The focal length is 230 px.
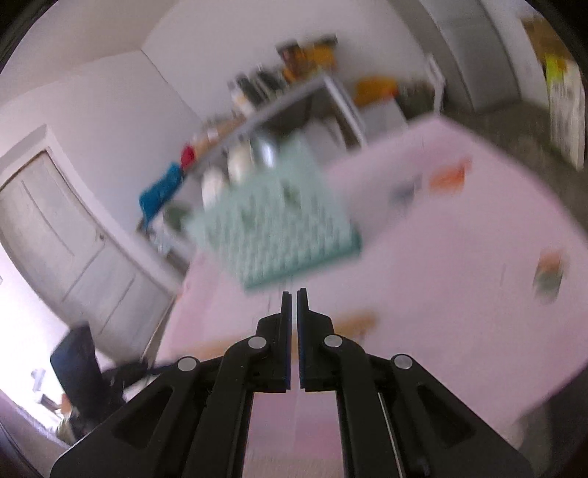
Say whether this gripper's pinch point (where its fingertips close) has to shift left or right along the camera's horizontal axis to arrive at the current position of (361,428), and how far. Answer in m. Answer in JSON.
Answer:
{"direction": "right", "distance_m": 0.017}

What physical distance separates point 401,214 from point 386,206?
0.118 feet

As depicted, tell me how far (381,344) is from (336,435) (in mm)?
88

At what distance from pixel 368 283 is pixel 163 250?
1.616m

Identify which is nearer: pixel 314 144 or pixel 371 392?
pixel 371 392

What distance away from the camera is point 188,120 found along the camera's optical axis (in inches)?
87.51

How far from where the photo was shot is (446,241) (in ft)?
0.648

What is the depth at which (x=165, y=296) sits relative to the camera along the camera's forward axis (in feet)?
6.060

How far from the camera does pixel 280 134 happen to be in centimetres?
200.0

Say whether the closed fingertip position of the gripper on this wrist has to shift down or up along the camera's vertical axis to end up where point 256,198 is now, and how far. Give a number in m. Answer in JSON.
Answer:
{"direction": "up", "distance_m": 0.082}

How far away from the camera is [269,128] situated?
1.978 meters

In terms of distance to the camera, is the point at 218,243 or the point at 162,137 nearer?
the point at 218,243

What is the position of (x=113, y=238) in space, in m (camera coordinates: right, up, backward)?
(-1.541, 0.039, -1.521)

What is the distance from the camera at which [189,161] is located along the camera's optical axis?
128.7 cm

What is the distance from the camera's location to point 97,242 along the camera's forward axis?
1.414 meters

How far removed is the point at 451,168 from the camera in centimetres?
26.6

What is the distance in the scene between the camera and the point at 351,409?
0.048 m

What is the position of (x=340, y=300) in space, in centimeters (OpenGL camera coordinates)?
(5.3, -6.1, -23.4)

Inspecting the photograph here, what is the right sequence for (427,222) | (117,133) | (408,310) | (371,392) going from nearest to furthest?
1. (371,392)
2. (408,310)
3. (427,222)
4. (117,133)

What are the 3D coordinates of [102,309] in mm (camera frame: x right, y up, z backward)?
(-1547, -542, -1316)

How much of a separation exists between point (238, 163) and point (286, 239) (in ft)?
0.357

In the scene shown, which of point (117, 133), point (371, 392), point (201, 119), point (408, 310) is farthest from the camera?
point (201, 119)

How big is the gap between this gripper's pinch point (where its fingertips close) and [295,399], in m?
0.116

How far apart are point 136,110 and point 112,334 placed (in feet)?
7.170

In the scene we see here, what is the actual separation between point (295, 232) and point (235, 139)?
1.077 meters

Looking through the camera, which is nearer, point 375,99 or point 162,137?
point 375,99

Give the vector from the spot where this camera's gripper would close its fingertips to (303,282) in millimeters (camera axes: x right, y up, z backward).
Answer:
(15, -14, -160)
